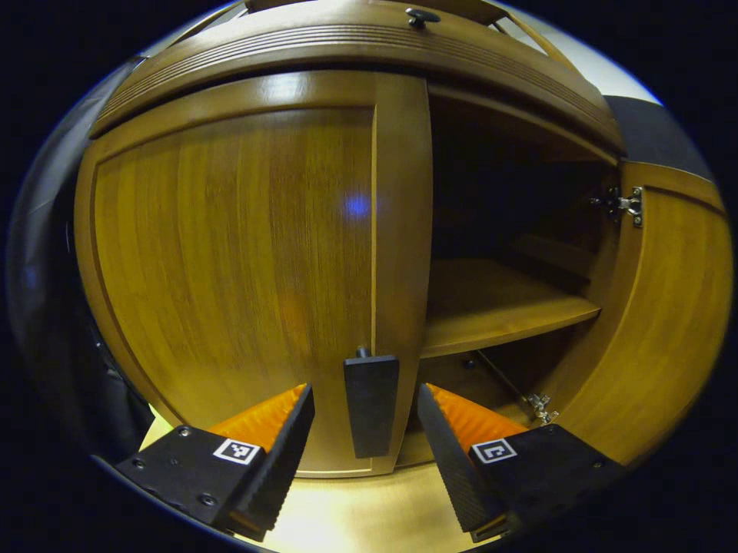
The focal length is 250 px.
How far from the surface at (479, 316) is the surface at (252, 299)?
182 mm
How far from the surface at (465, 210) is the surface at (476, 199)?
30 mm
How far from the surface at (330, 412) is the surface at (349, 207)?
171 mm
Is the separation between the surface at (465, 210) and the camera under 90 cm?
yes
